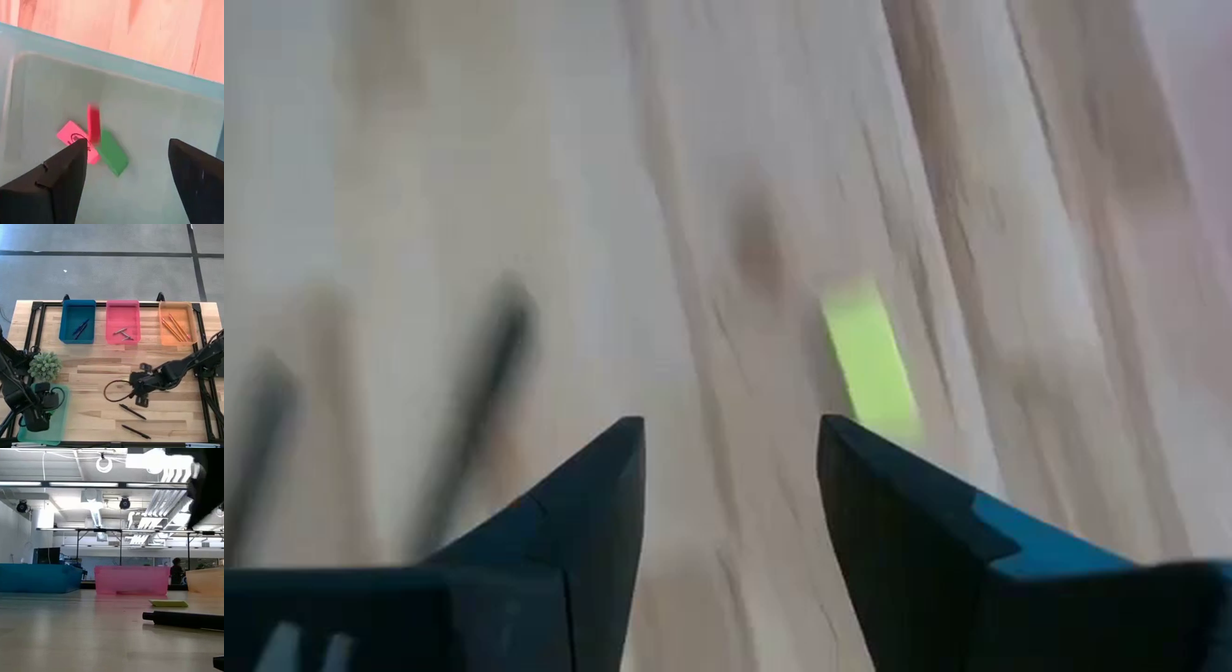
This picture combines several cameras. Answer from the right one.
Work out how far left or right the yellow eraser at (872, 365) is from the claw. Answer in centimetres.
Right: 5.3 centimetres.
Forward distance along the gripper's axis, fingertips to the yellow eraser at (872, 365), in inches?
About 3.6 inches.
